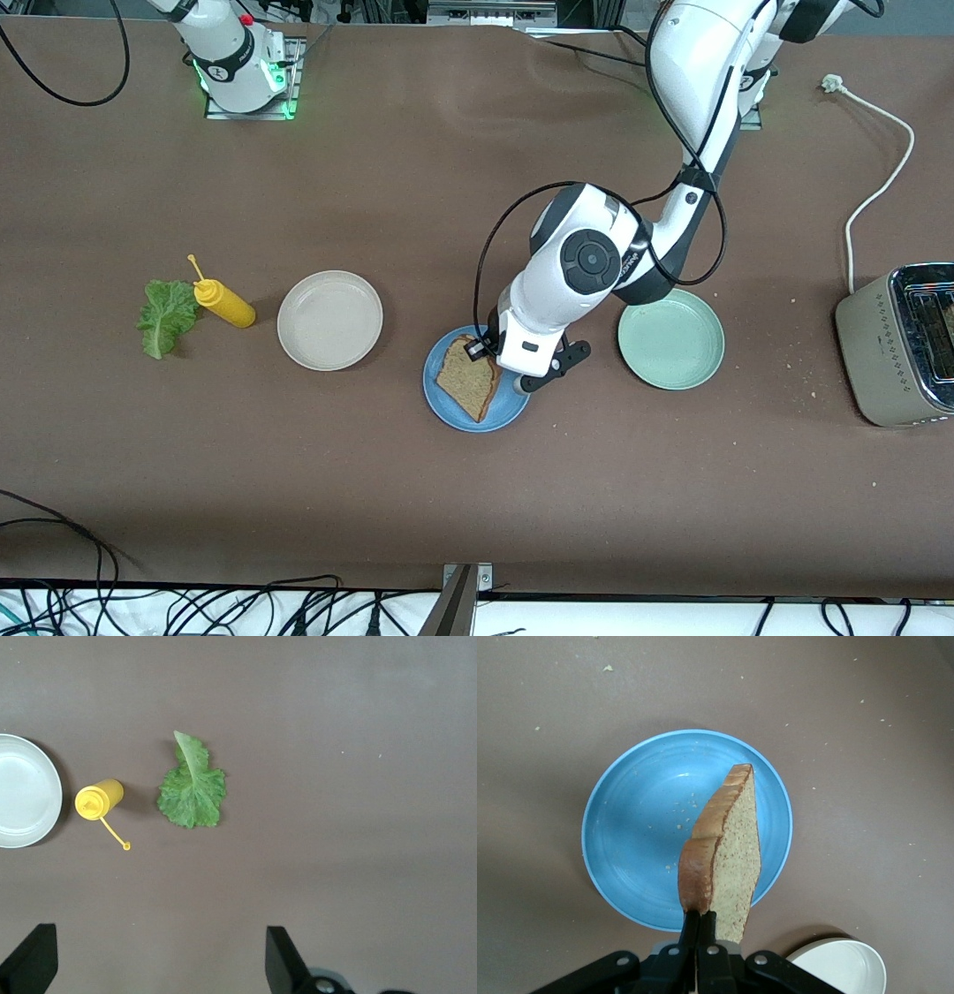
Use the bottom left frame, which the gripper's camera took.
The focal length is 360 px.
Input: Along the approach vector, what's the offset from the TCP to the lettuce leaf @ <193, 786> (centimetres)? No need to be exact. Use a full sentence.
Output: The approach-axis offset between the TCP and the lettuce leaf @ <193, 786> is 45 cm.
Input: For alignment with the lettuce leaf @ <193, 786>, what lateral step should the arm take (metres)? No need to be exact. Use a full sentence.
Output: The off-center distance of the lettuce leaf @ <193, 786> from the gripper centerline is 0.02 m right.
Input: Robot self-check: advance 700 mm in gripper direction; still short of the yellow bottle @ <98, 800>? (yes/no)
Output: No.
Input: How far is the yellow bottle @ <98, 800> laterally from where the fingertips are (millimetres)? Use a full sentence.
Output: To line the gripper up with the yellow bottle @ <98, 800>, it needs to move 107 mm left.
